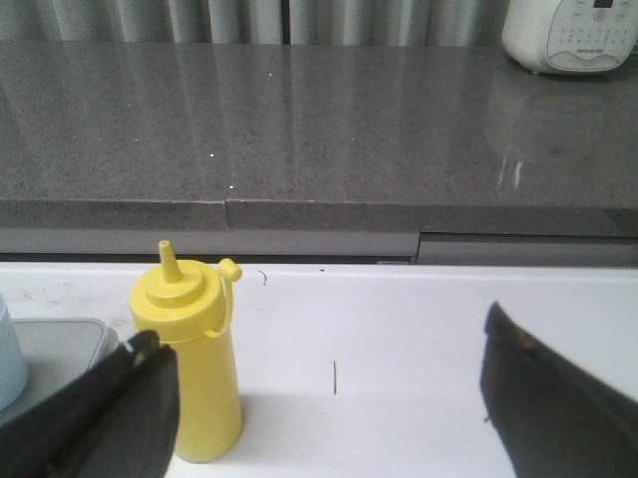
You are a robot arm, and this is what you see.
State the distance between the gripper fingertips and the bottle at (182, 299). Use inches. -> approximately 8.3in
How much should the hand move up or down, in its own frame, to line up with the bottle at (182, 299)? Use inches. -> 3.1in down
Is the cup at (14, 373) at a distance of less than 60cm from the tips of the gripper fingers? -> yes
